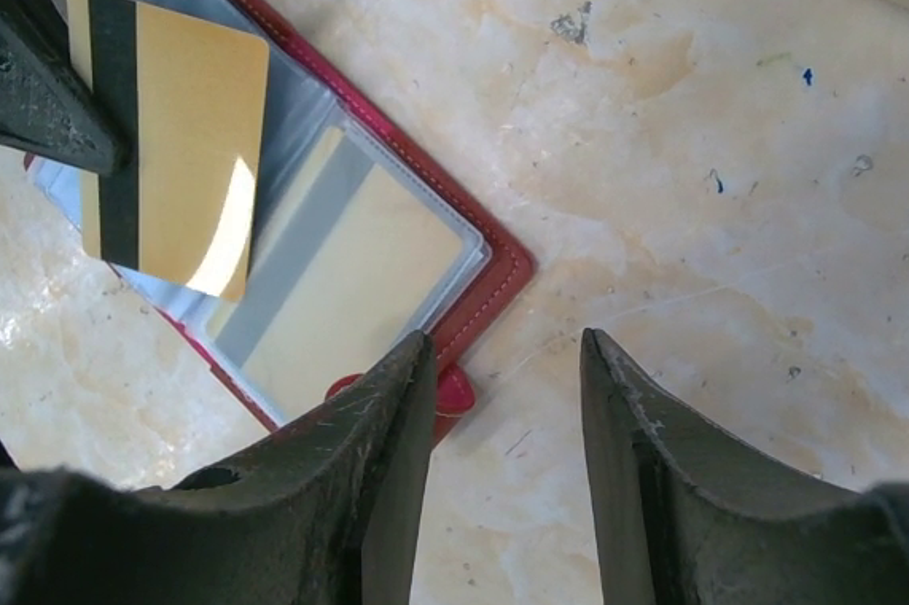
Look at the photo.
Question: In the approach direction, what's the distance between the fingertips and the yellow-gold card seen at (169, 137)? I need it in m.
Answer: 0.071 m.

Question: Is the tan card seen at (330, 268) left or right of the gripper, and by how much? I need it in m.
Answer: Left: 0.054 m.

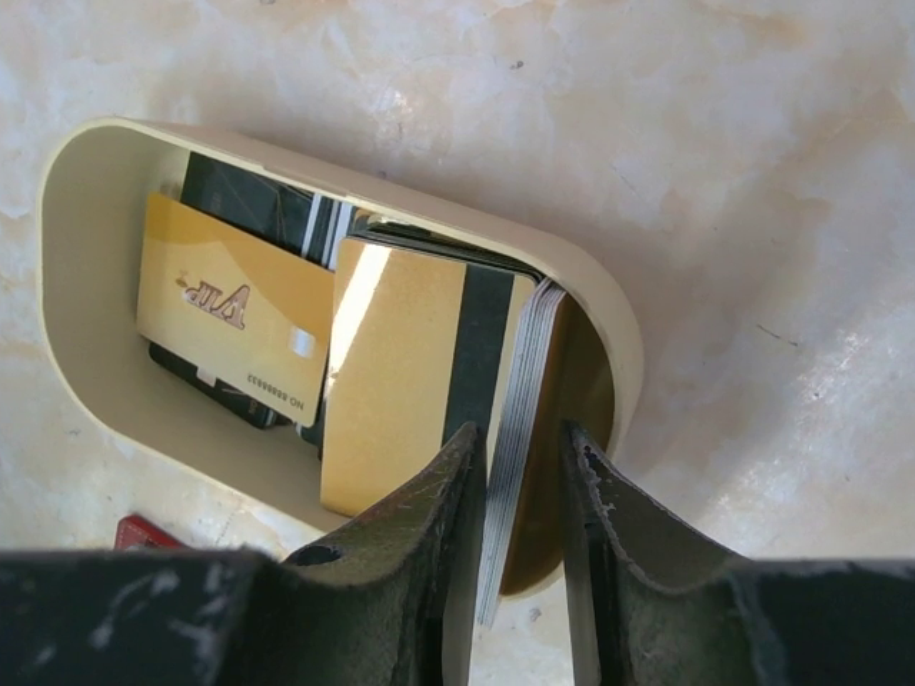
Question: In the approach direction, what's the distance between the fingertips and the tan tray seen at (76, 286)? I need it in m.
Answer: 0.066 m.

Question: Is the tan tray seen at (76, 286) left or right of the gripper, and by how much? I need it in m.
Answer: Left: 0.149 m.

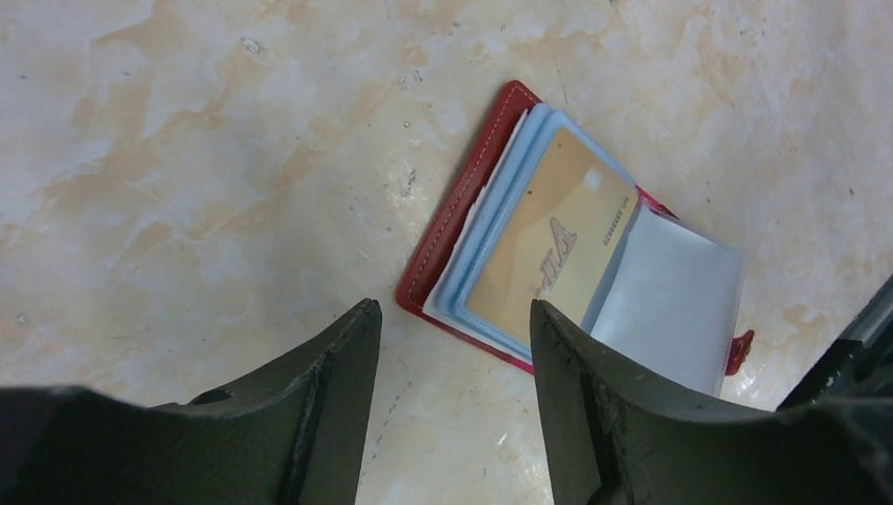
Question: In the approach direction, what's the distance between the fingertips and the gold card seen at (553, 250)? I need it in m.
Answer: 0.041 m.

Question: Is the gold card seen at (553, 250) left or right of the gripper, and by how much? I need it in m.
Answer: Right: 0.041 m.

